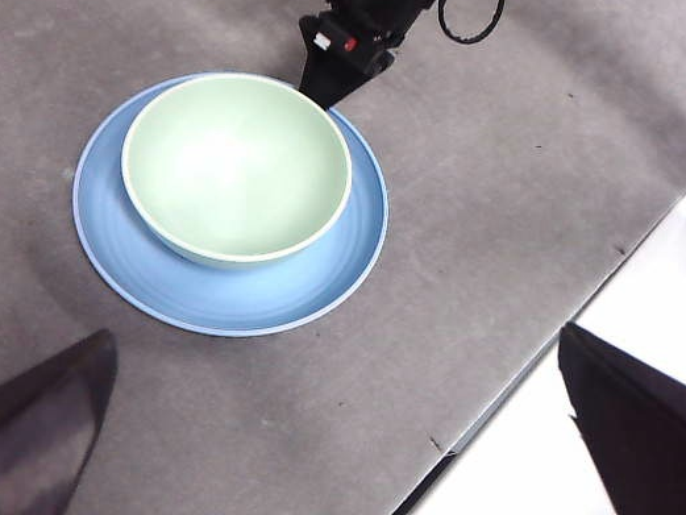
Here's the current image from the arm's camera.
**Question:** After going 40 centimeters forward, am I still short of the blue plate at pixel column 240, row 298?
**Answer:** No.

**Question:** In this image, how far are the gripper's fingertips from the green bowl at pixel column 236, row 165? (in centimetres) Use a full sentence.
**Answer:** The green bowl at pixel column 236, row 165 lies roughly 31.3 centimeters from the fingertips.

**Question:** Determine if the blue plate at pixel column 240, row 298 is positioned left of the end effector.
**Answer:** Yes.

